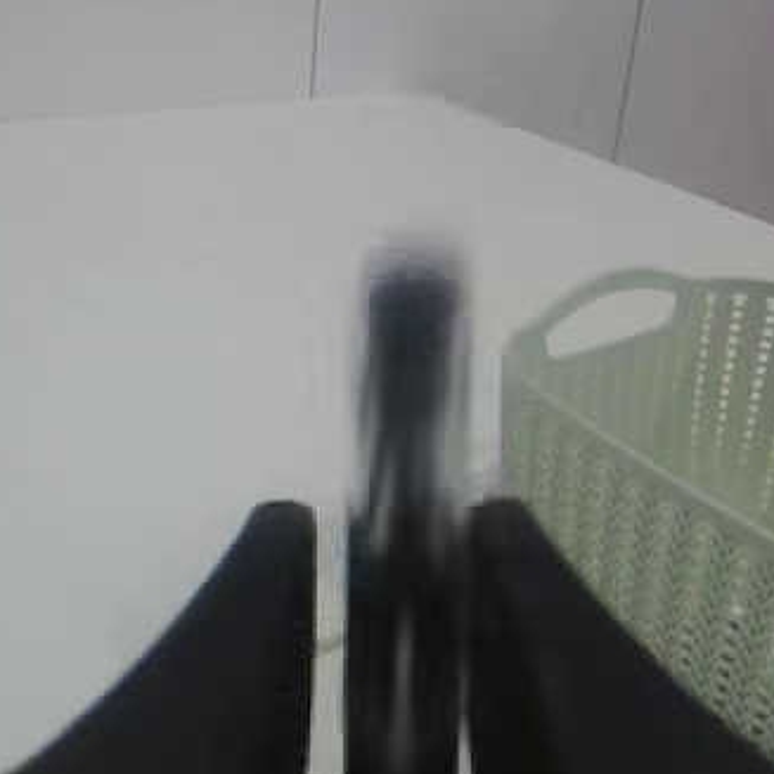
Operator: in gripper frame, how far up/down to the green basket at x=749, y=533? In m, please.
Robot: Move 0.081 m down.
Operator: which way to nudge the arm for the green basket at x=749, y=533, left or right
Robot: From what I can see, right.
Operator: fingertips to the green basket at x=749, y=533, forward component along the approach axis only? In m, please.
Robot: About 0.134 m along the axis.
